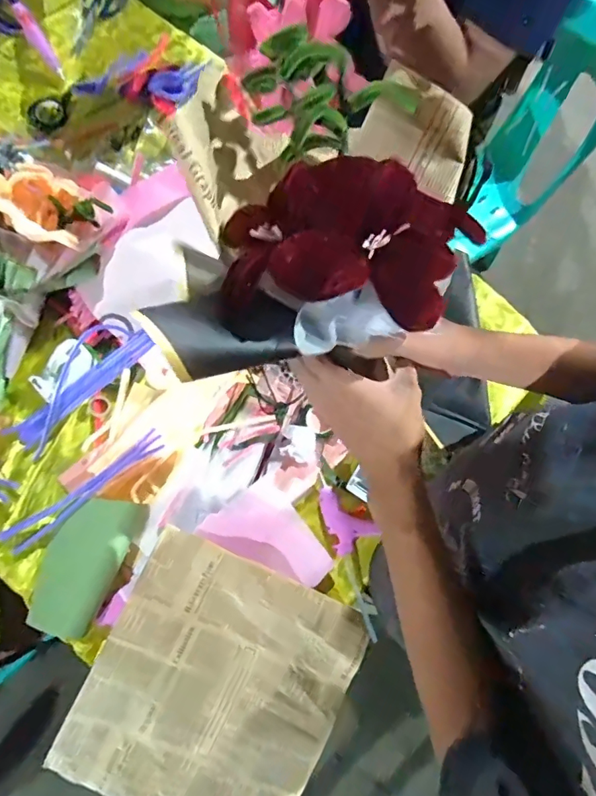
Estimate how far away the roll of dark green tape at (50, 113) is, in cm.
91.9
